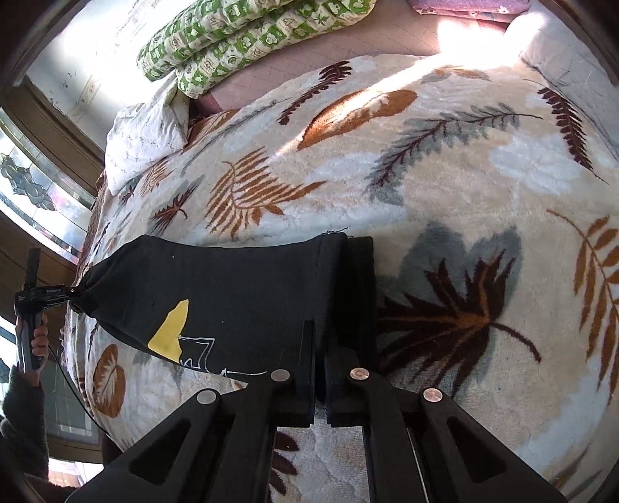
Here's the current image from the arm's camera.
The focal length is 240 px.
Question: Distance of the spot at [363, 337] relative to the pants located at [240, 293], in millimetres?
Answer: around 97 mm

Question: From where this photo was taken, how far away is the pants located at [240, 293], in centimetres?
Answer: around 17.3 cm

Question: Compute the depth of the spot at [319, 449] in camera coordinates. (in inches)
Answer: around 4.3 in

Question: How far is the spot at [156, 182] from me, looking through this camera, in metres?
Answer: around 0.425 m

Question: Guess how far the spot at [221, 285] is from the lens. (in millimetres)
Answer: around 185 mm

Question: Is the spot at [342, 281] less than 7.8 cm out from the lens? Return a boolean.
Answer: false

